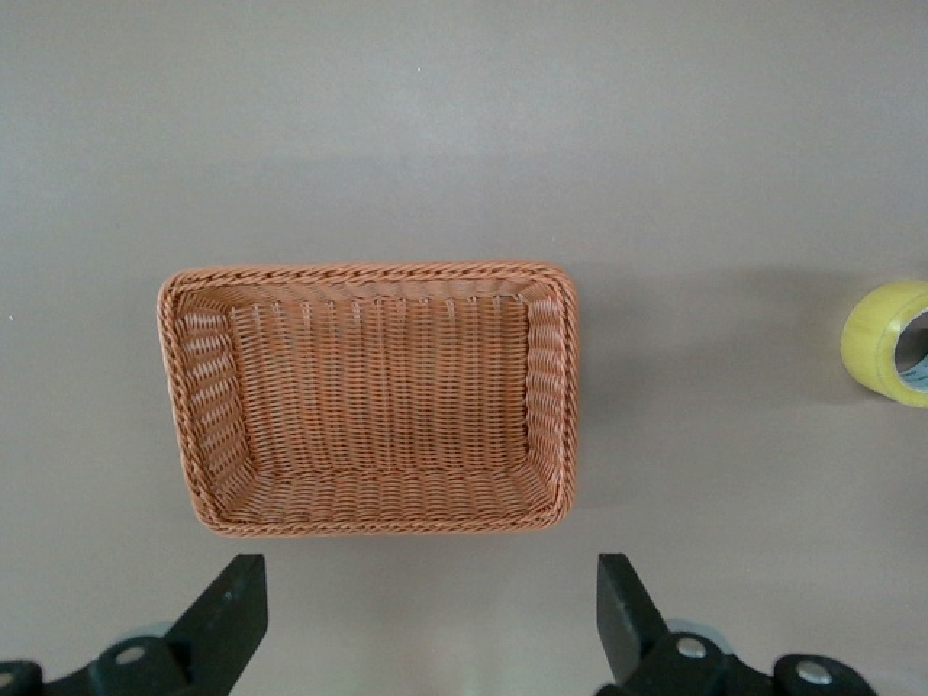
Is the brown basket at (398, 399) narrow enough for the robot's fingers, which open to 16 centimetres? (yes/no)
no

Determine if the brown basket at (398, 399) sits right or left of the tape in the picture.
left

